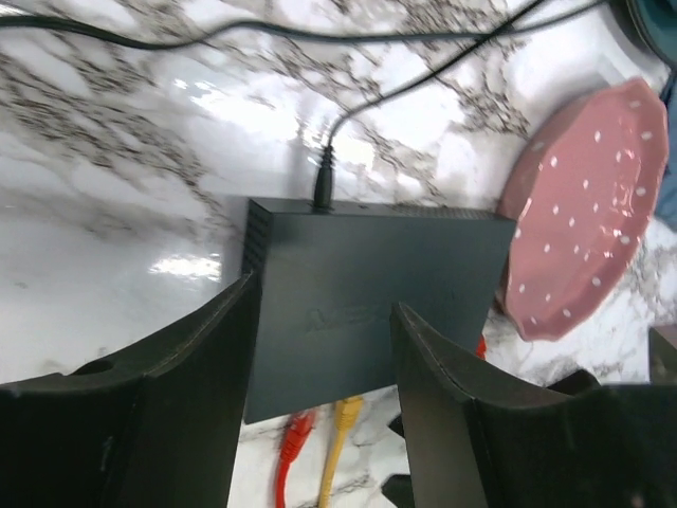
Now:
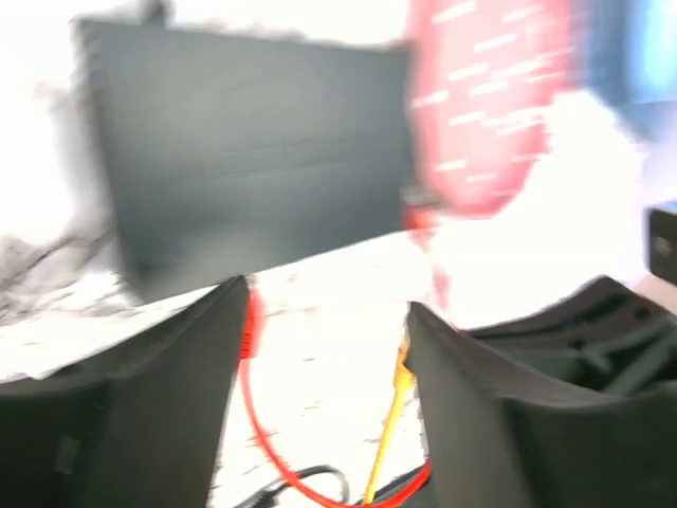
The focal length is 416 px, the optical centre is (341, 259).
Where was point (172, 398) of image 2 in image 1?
on the gripper
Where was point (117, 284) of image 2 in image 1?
hidden
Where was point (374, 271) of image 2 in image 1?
hidden
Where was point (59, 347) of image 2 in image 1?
hidden
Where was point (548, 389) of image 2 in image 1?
on the gripper
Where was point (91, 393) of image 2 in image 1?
on the gripper
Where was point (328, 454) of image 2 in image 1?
out of view
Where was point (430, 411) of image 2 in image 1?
on the gripper
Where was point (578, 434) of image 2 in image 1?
on the gripper
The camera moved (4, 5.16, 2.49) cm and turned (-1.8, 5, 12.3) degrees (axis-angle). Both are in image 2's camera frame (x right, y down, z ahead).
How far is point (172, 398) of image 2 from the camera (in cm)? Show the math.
In image 1: it moves with the camera, so can't triangulate
Depth ≈ 8.9 cm
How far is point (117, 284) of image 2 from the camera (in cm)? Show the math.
In image 1: hidden, so can't triangulate
Depth ≈ 17.7 cm
